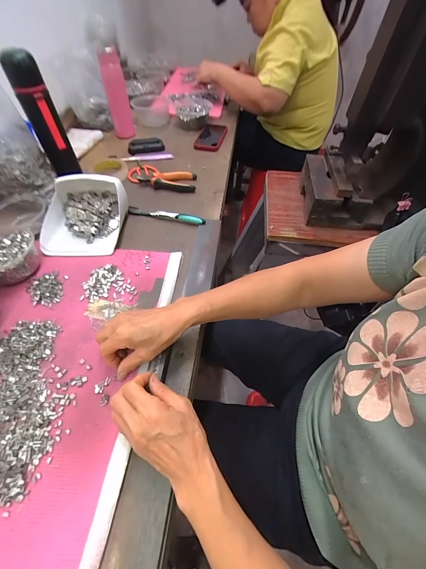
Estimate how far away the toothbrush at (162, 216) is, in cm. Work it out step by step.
Opposite edges: (128, 209), (205, 222)
Actual size across the view ≈ 18.1 cm
Size in pixels = √((205 - 128)² + (222 - 209)²) = 78 px
Focal length ≈ 250 px
Depth = focal length × actual size / size in pixels = 250 × 18.1 / 78 = 58.0 cm
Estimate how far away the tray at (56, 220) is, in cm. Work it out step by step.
Opposite edges: (45, 215), (126, 215)
Actual size across the view ≈ 16.8 cm
Size in pixels = 126 - 45 = 81 px
Depth = focal length × actual size / size in pixels = 250 × 16.8 / 81 = 51.9 cm
